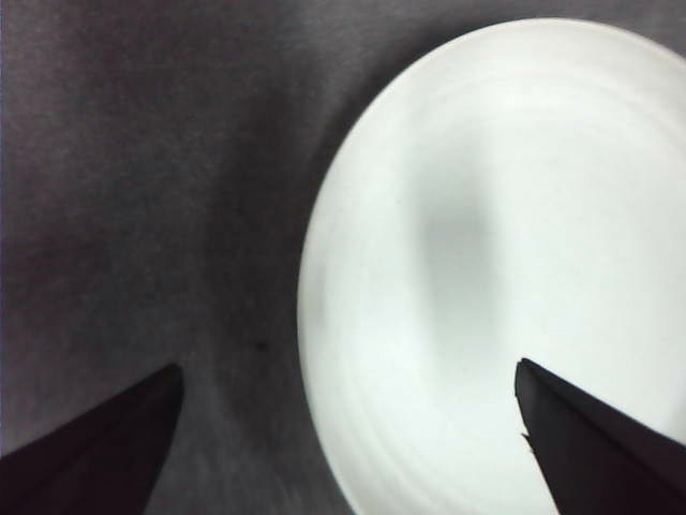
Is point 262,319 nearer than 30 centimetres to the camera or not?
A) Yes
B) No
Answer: A) Yes
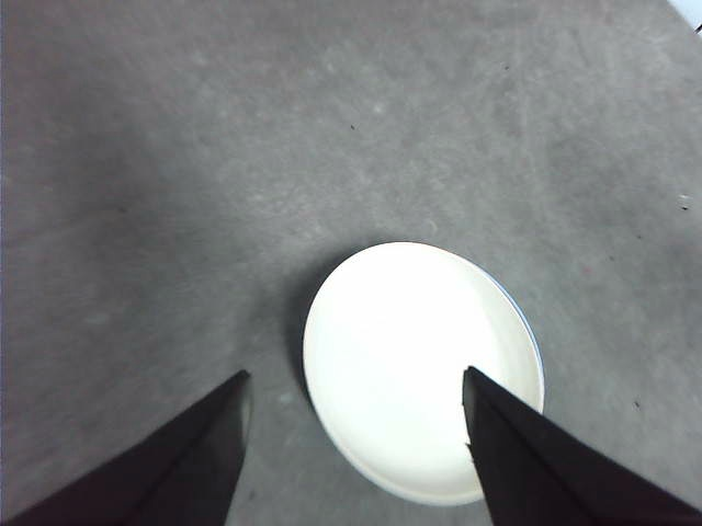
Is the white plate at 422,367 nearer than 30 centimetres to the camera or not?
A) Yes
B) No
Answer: B) No
